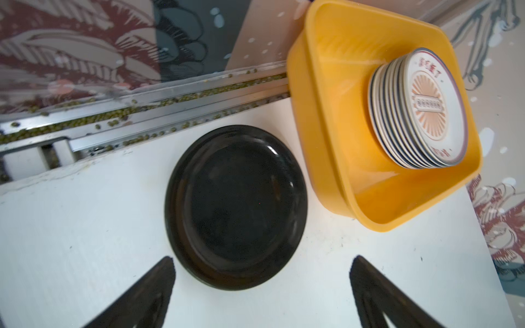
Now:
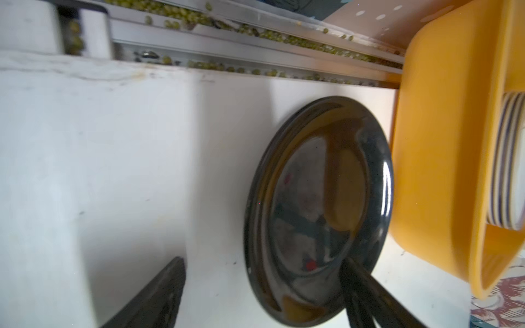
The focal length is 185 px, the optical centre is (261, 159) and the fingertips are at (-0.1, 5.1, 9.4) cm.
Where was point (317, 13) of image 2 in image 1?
[215, 69]
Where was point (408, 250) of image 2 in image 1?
[335, 212]
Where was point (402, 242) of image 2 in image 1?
[327, 207]
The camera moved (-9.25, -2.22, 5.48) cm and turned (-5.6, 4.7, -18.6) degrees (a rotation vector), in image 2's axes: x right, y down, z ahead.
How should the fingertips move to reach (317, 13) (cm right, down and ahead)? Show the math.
In image 1: (215, 69)
Lens distortion: small
With the camera's turn undone = (215, 69) rotated by (5.6, -4.7, 18.6) degrees = (233, 30)
Disparity in x = 233 - 317 = -84 px
Pixels from centre = 233 - 261 = -28 px
Depth = (focal length * move right - pixels from centre * move ahead) / disparity = (185 * (-9.25) - (-28) * 5.48) / (-84) = (-1711.25 - (-153.44)) / (-84) = -1557.81 / (-84) = 18.5 cm
Right of the camera ~ 5.6 cm
Down from the camera ~ -13.7 cm
Offset = (right, down, depth) - fingertips = (5.6, -13.7, 18.5) - (-0.1, 5.1, 9.4) = (5.7, -18.8, 9.1) cm
Would the fingertips close on that exact spot? no
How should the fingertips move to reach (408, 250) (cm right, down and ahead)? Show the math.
In image 1: (335, 212)
Lens distortion: small
With the camera's turn undone = (335, 212) rotated by (5.6, -4.7, 18.6) degrees = (300, 209)
Disparity in x = 300 - 408 = -108 px
Pixels from centre = 300 - 261 = 39 px
Depth = (focal length * move right - pixels from centre * move ahead) / disparity = (185 * (-9.25) - 39 * 5.48) / (-108) = (-1711.25 - 213.72) / (-108) = -1924.97 / (-108) = 17.8 cm
Right of the camera ~ 14.1 cm
Down from the camera ~ 8.2 cm
Offset = (right, down, depth) - fingertips = (14.1, 8.2, 17.8) - (-0.1, 5.1, 9.4) = (14.2, 3.1, 8.4) cm
Would the fingertips close on that exact spot? no
